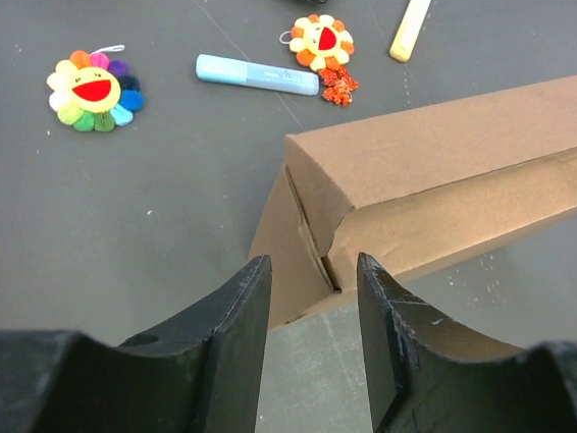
Is there more horizontal room between the cardboard seen at (428, 187) and the left edge of the photo than between it and the right edge? Return JSON.
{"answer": "yes"}
If the photo is flipped horizontally, on which side of the yellow marker seen at (412, 21) would the plush flower seen at (97, 96) appear: right or left? Return JSON.
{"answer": "right"}
If every pixel's x is replaced by image width minus x, does the blue marker seen at (213, 69) then sit to the left or right of the yellow marker seen at (412, 21)? Return JSON.
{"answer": "right"}
Suppose the camera faces due south. Is the plush flower seen at (97, 96) on the west or east side of the blue marker seen at (213, 69)? Return JSON.
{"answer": "east"}
Assuming grippers parked at each side edge of the image and the closer one picks things up, will the left gripper pick up the cardboard seen at (428, 187)? Return JSON.
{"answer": "no"}
